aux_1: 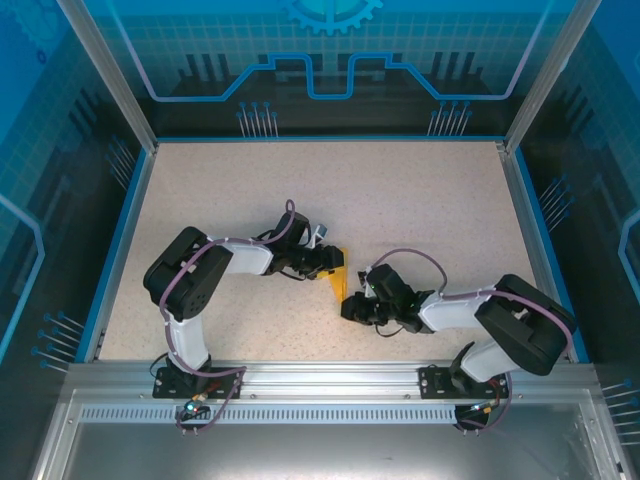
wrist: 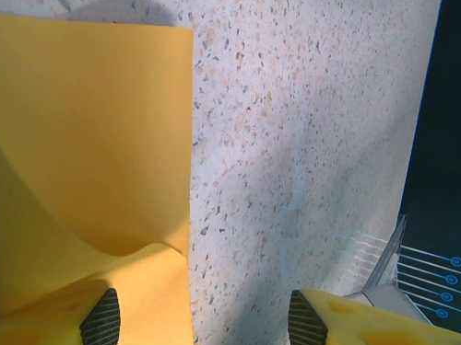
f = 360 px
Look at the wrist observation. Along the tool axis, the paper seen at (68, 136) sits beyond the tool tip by 0.5 centimeters.
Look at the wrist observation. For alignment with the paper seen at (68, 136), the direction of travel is left.
